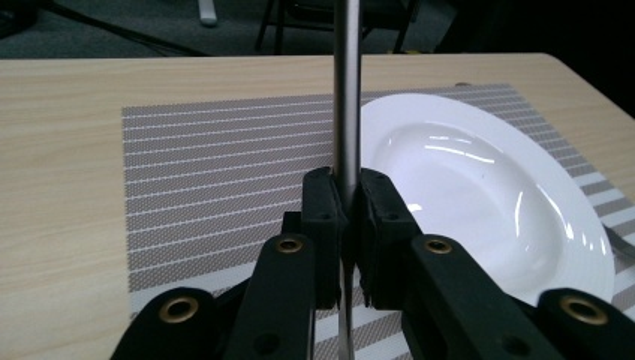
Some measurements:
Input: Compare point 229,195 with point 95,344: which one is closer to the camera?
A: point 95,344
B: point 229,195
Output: A
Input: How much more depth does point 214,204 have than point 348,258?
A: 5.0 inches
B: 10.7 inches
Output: A
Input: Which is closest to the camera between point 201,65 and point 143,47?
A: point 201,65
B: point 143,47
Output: A
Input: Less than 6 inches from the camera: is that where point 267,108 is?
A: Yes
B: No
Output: B
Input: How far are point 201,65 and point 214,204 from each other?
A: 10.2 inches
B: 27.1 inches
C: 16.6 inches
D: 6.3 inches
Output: D
